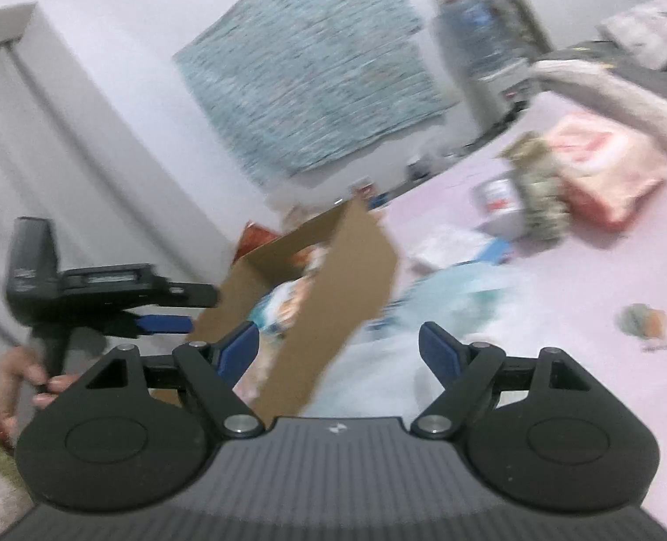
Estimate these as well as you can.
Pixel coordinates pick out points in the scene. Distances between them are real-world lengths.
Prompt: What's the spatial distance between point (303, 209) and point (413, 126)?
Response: 0.77 m

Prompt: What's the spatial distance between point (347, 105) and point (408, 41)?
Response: 0.49 m

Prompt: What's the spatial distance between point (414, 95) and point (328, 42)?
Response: 0.54 m

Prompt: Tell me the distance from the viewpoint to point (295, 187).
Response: 1.80 m

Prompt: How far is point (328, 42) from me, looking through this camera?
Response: 1.42 m

